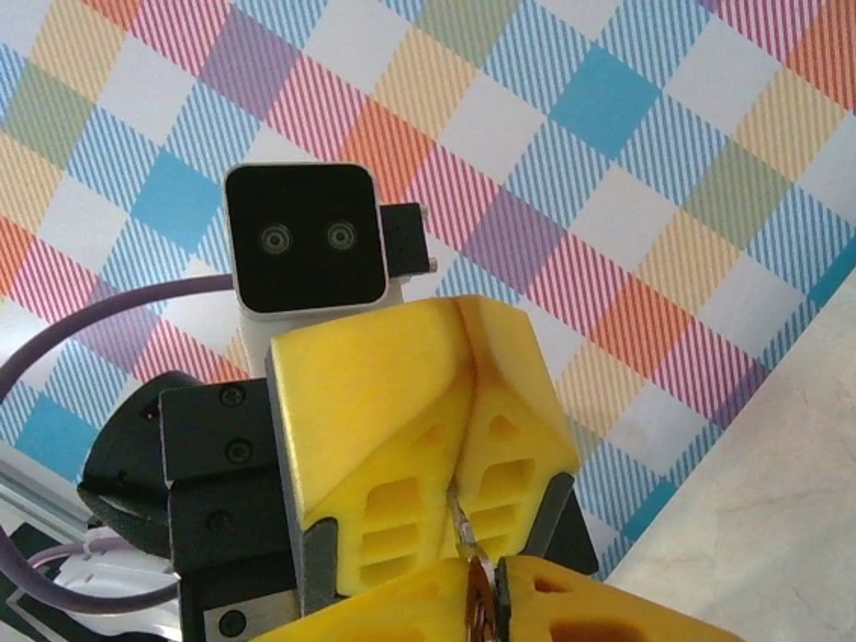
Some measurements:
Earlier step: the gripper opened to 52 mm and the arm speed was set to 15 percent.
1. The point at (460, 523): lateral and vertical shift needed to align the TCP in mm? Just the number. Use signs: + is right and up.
-4, 3
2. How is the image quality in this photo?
The photo is evenly lit and fairly clear, though a little soft and grainy.
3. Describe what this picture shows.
A robot arm with yellow gripper fingers and a white and black camera-like module is seen over a colourful checked cloth, with yellow fingers also at the bottom edge of the view.
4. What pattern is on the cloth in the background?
It has a multicoloured checked pattern, with some squares plain and others striped.
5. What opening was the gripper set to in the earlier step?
The gripper was opened to 52 mm.
